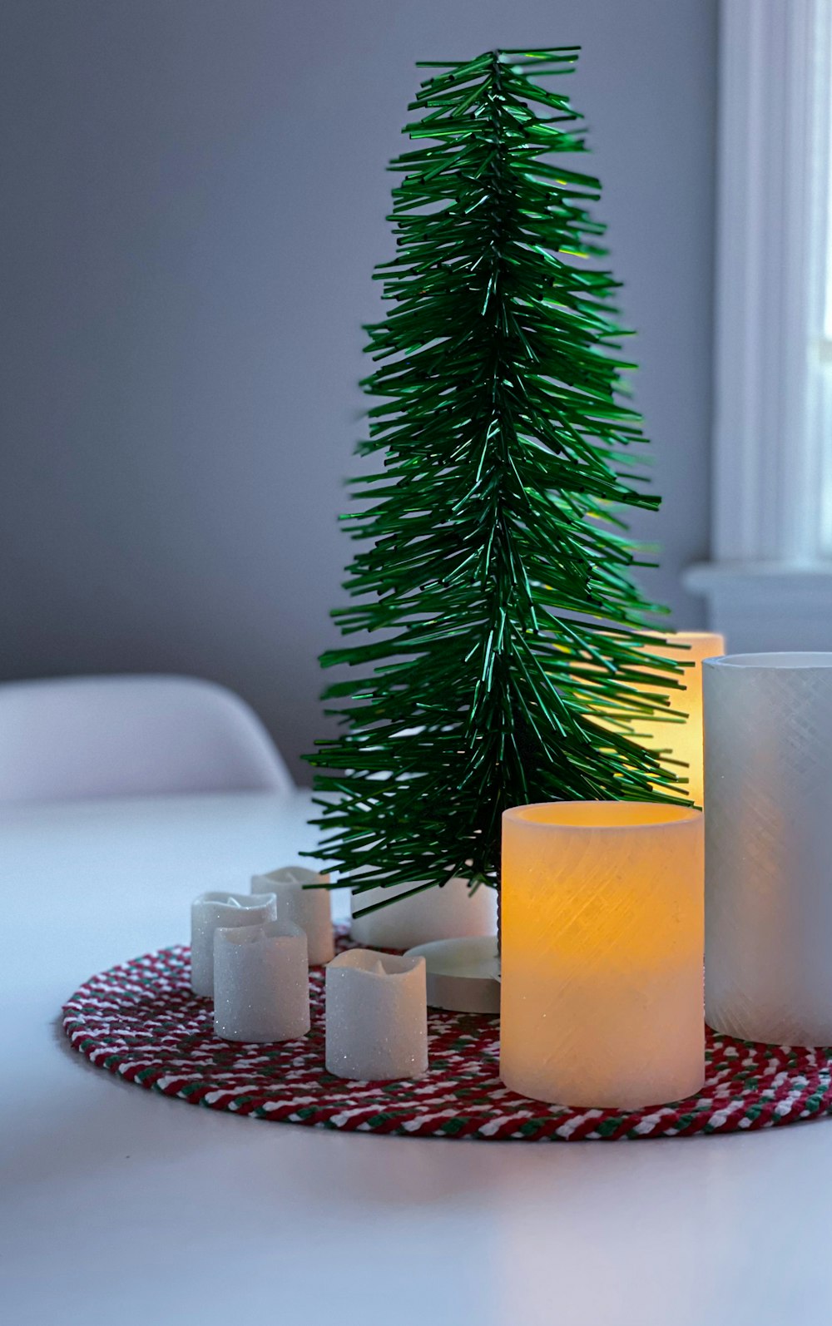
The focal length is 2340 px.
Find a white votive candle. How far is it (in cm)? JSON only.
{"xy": [376, 1016], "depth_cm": 86.5}
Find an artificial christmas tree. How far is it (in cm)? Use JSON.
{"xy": [490, 506], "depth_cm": 92.3}
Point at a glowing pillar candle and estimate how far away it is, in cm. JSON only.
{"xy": [601, 952], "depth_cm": 82.8}
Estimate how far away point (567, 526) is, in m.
0.932
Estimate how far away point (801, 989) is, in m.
0.892
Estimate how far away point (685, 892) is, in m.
0.839
